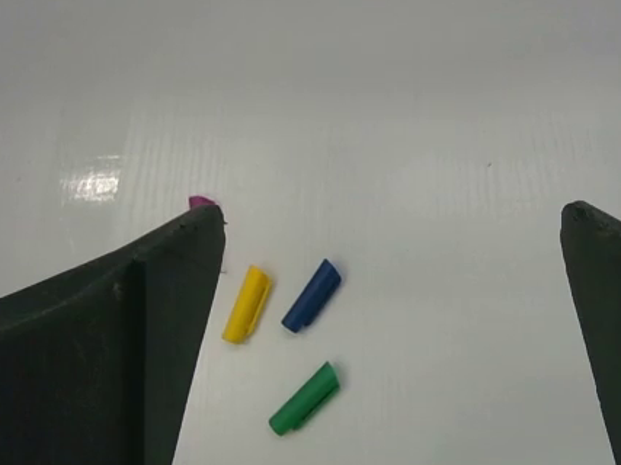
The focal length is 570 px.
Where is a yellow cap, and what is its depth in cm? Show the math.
Pixel: (255, 291)
Endpoints: (234, 342), (262, 270)
Apparent size = √((262 − 234)² + (342 − 270)²) = 77 px
Physical size ≈ 4.0 cm
Distance = focal length × physical size / apparent size = 570 × 4.0 / 77 = 29.6 cm
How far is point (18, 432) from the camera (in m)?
0.070
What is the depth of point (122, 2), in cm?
39.5
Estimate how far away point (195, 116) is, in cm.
36.0
